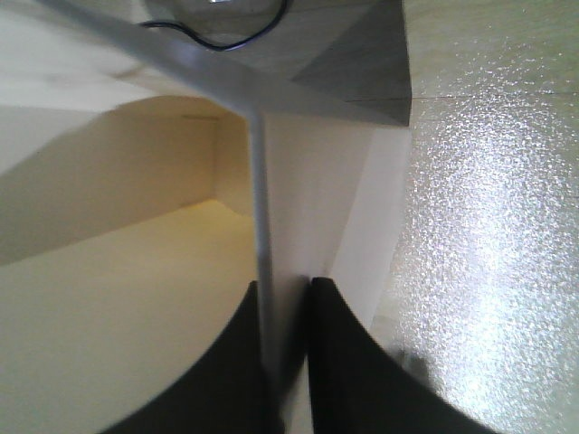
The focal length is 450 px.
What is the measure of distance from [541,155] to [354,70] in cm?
25.6

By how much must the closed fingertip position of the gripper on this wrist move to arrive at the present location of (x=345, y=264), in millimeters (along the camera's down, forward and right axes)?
(-1, 88, 25)

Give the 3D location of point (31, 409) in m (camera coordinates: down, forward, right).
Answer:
(0.104, 0.224, -0.129)

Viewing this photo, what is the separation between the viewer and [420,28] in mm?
580

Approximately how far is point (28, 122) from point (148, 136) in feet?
0.418

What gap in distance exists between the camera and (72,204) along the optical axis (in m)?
0.396

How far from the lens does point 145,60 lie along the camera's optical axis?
98 mm

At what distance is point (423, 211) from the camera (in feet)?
1.893

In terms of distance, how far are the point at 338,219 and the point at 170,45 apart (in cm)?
8.0

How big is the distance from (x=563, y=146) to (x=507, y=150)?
0.189ft

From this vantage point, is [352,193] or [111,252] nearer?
[352,193]

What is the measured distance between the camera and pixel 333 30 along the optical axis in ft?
2.011

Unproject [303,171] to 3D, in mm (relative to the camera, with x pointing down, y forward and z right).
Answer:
(-7, 103, 3)

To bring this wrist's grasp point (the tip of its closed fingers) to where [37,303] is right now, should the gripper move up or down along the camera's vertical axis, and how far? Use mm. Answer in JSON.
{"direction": "down", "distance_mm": 41}

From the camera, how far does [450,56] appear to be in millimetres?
568

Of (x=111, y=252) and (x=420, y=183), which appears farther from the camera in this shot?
(x=420, y=183)

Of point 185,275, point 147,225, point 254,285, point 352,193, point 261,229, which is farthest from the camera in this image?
point 147,225

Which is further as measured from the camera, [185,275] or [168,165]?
[168,165]

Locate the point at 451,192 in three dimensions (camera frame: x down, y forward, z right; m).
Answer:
(-0.013, 0.564, 0.202)

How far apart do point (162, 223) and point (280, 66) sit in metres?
0.297

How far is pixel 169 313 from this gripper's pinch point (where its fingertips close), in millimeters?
227

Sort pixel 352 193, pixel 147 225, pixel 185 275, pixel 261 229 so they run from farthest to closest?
pixel 147 225
pixel 185 275
pixel 352 193
pixel 261 229

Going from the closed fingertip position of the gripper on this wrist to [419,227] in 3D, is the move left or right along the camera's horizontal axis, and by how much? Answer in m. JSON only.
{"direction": "right", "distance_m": 0.166}

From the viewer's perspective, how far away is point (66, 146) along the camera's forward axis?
1.284 ft

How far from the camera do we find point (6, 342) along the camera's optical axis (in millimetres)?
263

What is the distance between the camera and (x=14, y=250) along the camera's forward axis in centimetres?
35.7
